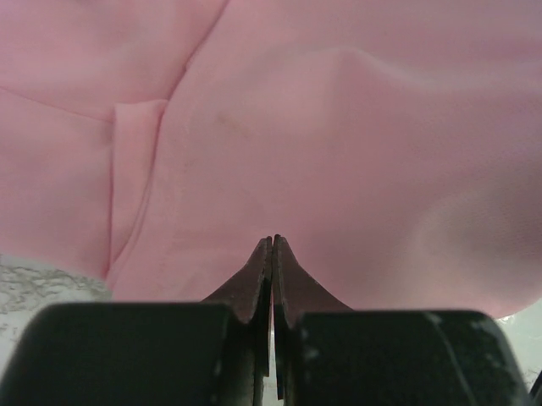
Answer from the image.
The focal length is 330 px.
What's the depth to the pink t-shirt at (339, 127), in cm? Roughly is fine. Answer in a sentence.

The distance between the lens and the pink t-shirt at (339, 127) is 18 centimeters.

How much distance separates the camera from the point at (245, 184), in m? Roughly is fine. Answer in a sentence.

The point at (245, 184) lies at roughly 0.18 meters from the camera.

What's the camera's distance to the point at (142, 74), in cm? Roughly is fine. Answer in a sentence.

In this image, the depth of the point at (142, 74) is roughly 18 centimeters.

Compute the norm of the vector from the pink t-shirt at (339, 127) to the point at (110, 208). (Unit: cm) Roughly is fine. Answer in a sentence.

The real-world distance between the pink t-shirt at (339, 127) and the point at (110, 208) is approximately 13 centimeters.

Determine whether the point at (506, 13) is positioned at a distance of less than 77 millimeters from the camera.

no

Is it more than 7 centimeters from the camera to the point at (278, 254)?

yes

